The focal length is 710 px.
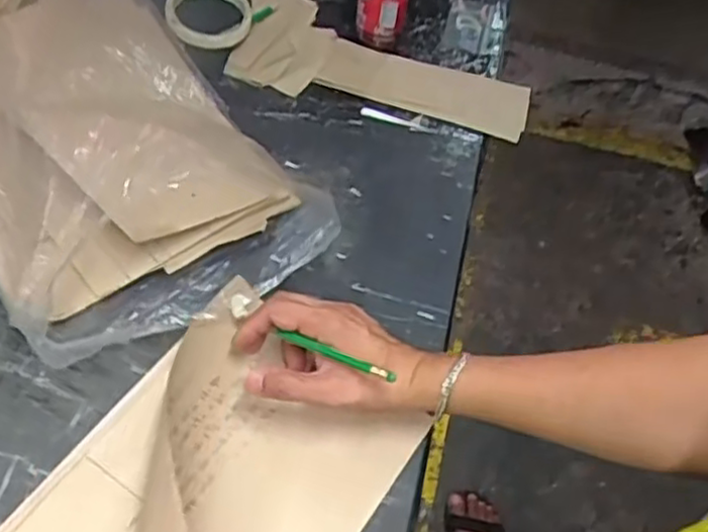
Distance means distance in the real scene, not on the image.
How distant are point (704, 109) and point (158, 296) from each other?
6.360ft

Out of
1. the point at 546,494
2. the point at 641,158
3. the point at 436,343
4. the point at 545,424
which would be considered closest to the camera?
the point at 545,424

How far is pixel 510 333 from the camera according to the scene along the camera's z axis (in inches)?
65.86

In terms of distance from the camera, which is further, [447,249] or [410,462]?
[447,249]

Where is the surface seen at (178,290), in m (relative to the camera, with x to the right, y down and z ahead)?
(-0.139, 0.019, 0.562)

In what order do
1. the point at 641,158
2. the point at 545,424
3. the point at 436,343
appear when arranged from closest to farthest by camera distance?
the point at 545,424, the point at 436,343, the point at 641,158

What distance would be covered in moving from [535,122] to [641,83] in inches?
13.68

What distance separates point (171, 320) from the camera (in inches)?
21.46

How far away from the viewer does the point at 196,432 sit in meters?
0.531

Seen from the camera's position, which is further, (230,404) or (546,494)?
(546,494)

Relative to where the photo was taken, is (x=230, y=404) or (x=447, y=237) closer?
(x=230, y=404)

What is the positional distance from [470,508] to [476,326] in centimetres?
45.0

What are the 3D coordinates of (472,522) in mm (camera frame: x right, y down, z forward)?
(228, 493, 1371)

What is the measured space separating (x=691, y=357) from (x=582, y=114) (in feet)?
6.144

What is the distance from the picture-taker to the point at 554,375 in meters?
0.474

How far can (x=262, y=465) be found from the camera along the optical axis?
21.14 inches

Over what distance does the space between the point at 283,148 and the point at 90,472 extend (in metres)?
0.354

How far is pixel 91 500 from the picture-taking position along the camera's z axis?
51.8cm

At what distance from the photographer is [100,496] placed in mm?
520

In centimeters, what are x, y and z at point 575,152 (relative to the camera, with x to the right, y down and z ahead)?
(69.7, -35.8, 222.4)

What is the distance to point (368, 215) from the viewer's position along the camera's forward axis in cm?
67.6

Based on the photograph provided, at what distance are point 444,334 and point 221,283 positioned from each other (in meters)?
0.196

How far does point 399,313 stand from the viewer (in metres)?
0.627
